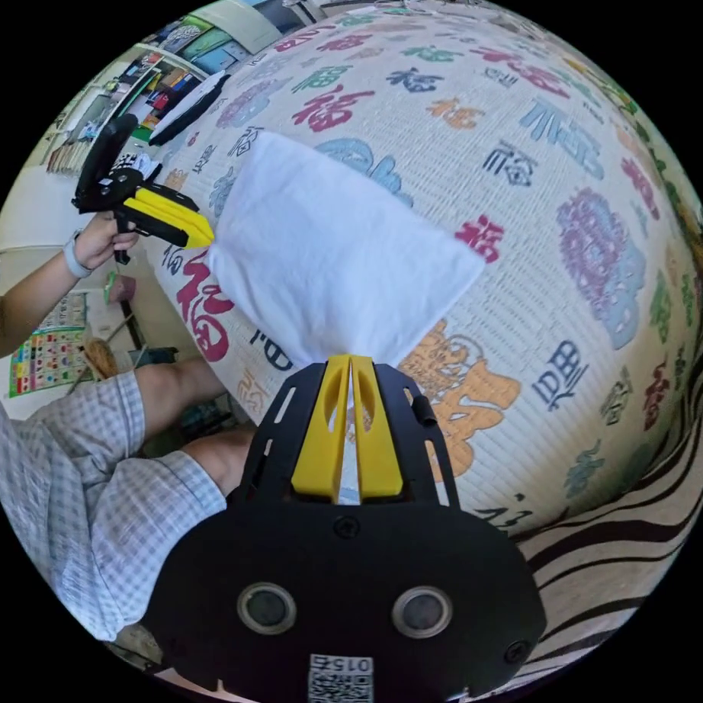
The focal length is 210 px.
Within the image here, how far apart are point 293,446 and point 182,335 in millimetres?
1448

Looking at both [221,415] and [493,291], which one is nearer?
[493,291]

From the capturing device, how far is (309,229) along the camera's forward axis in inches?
6.80

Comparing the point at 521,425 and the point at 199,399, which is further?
the point at 199,399

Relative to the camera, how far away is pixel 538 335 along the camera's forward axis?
0.171 metres

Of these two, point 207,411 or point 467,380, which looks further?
point 207,411

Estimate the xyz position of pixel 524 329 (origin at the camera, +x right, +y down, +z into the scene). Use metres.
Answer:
(0.176, -0.025, 0.175)

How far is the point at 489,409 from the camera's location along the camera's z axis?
0.194 metres

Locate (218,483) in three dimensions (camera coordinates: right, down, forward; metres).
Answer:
(-0.239, 0.232, 0.292)

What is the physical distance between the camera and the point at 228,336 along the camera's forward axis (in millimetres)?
282

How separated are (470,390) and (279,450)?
0.649ft

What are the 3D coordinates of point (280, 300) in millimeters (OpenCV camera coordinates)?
(-71, -51, 205)

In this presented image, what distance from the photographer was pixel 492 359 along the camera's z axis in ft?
0.618

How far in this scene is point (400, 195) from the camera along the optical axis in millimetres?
194

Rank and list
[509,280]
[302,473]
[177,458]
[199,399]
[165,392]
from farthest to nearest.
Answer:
[199,399]
[165,392]
[177,458]
[509,280]
[302,473]

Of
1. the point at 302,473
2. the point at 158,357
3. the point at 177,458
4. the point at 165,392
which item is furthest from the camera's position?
the point at 158,357

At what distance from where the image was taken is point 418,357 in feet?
0.688

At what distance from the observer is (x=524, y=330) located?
0.574 ft

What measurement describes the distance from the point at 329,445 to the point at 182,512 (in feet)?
1.163

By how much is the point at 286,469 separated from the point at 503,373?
8.58 inches

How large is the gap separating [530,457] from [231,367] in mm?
420

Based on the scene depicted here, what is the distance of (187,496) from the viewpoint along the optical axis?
23.1 centimetres

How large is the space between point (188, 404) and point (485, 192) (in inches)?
26.10
